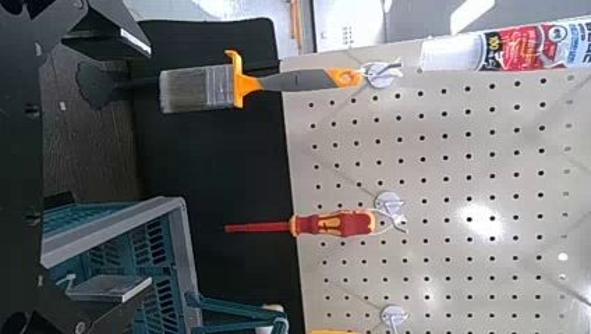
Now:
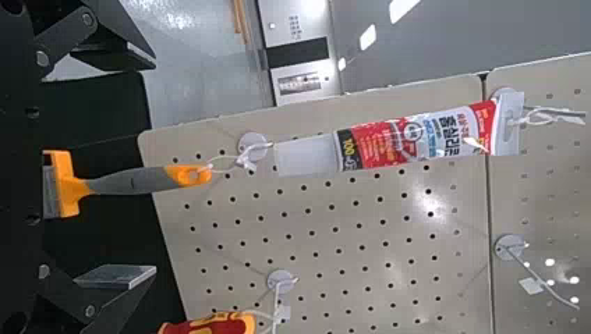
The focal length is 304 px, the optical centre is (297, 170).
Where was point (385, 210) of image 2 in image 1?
[495, 143]
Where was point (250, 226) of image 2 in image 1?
[367, 148]
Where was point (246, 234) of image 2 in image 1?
[362, 155]
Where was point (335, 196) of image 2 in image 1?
[449, 126]
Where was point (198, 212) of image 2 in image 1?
[322, 132]
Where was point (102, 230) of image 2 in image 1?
[233, 144]
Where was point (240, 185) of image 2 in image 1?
[363, 110]
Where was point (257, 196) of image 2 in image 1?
[377, 121]
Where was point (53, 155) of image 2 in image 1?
[234, 55]
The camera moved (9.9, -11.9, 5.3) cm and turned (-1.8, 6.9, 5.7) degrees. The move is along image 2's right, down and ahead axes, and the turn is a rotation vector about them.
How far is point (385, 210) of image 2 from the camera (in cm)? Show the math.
Match in image 1: (495, 143)
Lens distortion: small
Corrected for the turn = (495, 143) rotated by (1.8, -6.9, -5.7) degrees = (443, 119)
Parallax in y = 119 − 210 = -91 px
Pixels from centre = 119 − 170 = -51 px
Depth = (focal length × move down − pixels from centre × move ahead) ÷ parallax = (304 × (-11.9) − (-51) × 5.3) ÷ (-91) = (-3617.6 − (-270.3)) ÷ (-91) = -3347.3 ÷ (-91) = 36.8 cm
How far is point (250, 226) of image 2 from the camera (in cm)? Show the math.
Match in image 1: (367, 148)
Lens distortion: small
Corrected for the turn = (367, 148) rotated by (1.8, -6.9, -5.7) degrees = (327, 134)
Parallax in y = 134 − 226 = -92 px
Pixels from centre = 134 − 170 = -36 px
Depth = (focal length × move down − pixels from centre × move ahead) ÷ parallax = (304 × (-11.9) − (-36) × 5.3) ÷ (-92) = (-3617.6 − (-190.8)) ÷ (-92) = -3426.8 ÷ (-92) = 37.2 cm
